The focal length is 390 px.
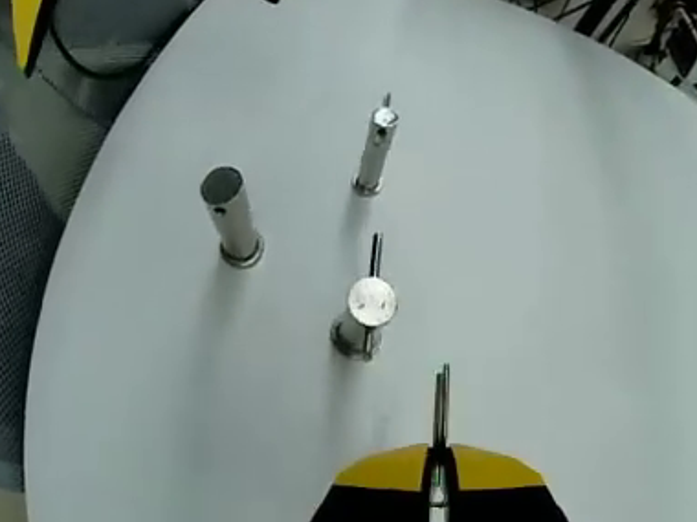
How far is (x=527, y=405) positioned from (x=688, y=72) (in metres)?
2.056

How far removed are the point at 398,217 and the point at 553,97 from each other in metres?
0.218

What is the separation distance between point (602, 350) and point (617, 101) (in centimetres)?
29.8

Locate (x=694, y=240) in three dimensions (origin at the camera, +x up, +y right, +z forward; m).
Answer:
(0.025, 0.337, 0.272)

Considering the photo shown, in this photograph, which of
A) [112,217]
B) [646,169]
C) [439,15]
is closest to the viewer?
[112,217]

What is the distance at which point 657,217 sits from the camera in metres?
0.274

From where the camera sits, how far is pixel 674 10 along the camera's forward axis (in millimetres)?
1164

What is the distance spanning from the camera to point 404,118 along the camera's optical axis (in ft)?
0.888

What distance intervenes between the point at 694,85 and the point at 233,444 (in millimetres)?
2194

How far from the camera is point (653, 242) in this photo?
0.857 feet

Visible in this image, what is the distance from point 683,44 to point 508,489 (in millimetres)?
2212

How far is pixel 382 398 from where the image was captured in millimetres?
195

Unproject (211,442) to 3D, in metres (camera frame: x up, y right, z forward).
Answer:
(-0.091, -0.074, 0.177)

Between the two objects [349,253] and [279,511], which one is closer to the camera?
[279,511]

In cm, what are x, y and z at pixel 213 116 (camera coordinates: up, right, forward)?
(10.2, -10.0, 25.4)

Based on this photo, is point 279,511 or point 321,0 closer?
point 279,511

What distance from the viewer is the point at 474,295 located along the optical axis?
223 mm

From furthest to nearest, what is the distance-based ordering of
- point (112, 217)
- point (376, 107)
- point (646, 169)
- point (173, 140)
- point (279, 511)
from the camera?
point (646, 169)
point (376, 107)
point (173, 140)
point (112, 217)
point (279, 511)

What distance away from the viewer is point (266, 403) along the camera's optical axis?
188mm

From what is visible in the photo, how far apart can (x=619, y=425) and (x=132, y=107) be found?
16.63 inches

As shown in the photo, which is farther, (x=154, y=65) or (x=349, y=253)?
(x=154, y=65)

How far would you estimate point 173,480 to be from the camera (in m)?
0.165

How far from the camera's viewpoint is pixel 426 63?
0.988 ft
